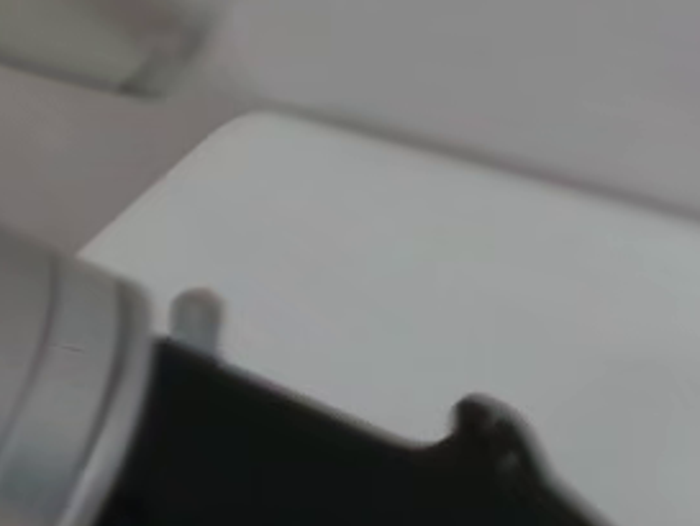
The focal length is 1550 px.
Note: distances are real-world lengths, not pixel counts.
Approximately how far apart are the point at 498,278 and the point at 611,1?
14.7cm

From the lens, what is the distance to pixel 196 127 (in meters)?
0.806

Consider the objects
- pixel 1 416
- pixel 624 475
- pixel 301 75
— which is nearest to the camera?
pixel 1 416

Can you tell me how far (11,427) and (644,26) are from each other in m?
0.308

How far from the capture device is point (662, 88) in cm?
49.6

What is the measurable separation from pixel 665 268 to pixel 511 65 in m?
0.091

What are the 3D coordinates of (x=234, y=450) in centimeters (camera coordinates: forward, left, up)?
(24.2, 1.8, -2.9)

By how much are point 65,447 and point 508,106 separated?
37.1 cm

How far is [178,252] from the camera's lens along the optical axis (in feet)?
2.400

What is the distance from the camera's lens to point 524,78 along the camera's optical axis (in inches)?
21.64

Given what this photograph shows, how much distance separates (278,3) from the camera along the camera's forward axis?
0.639m

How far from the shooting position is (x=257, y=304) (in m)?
0.665

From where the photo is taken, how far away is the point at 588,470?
0.500m

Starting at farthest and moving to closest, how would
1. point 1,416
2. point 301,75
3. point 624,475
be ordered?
point 301,75 → point 624,475 → point 1,416

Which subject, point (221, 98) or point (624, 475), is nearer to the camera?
point (624, 475)

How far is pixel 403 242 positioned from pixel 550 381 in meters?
0.126

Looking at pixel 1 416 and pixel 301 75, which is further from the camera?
pixel 301 75

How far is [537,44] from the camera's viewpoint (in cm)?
52.8

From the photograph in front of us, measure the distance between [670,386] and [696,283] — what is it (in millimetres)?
48

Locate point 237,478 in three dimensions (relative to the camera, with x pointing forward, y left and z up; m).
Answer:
(0.241, 0.017, -0.033)

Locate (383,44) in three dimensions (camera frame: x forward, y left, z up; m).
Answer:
(0.603, -0.013, 0.084)

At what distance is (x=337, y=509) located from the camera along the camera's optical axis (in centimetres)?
24.9
